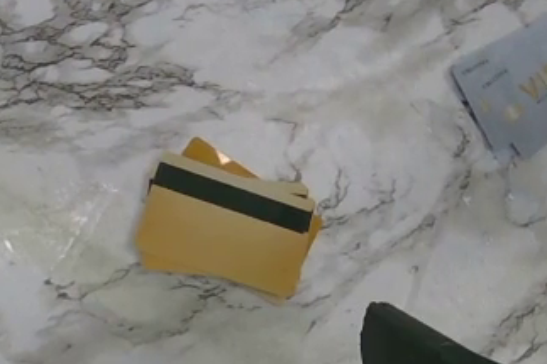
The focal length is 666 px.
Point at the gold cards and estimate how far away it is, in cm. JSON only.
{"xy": [229, 229], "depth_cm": 35.2}
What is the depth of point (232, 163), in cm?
36.0
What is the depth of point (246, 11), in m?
0.366
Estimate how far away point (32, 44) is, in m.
0.348
